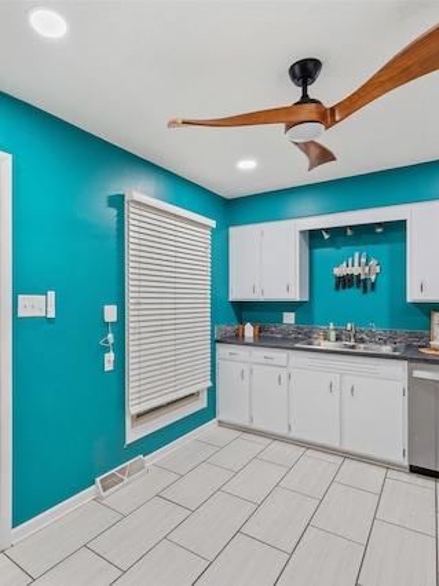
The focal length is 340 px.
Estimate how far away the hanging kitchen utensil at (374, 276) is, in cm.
348.3
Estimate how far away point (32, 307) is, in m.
2.079
